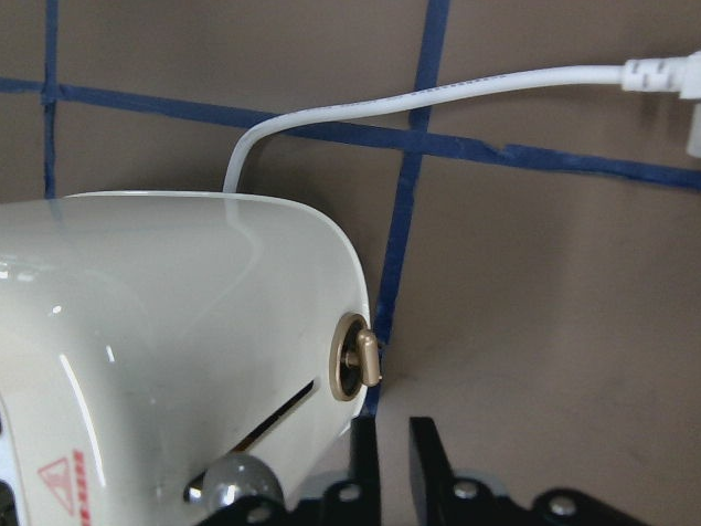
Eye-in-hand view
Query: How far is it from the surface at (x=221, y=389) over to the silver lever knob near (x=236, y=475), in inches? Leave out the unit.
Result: 1.0
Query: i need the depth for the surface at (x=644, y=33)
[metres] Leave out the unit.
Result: 0.201
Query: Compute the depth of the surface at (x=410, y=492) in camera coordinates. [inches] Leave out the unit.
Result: 11.1
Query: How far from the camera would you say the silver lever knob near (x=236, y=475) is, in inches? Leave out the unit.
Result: 5.2
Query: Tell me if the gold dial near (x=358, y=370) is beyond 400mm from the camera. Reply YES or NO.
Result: NO
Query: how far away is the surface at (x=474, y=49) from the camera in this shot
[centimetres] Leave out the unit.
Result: 22.7
